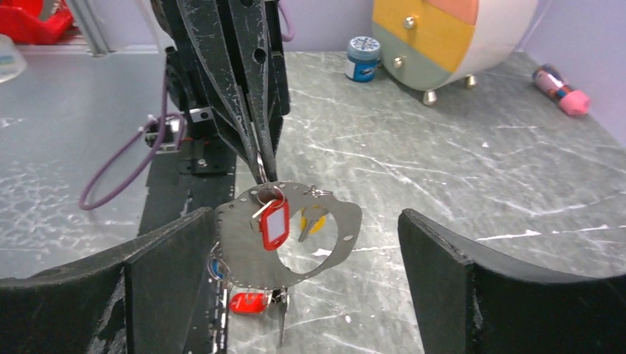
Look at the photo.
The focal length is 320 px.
* **closest to lens, the surface at x=467, y=109 or the surface at x=75, y=248:** the surface at x=75, y=248
* **the surface at x=125, y=293 observed depth:** 8.1 cm
* **depth of the surface at x=587, y=157:** 56.5 cm
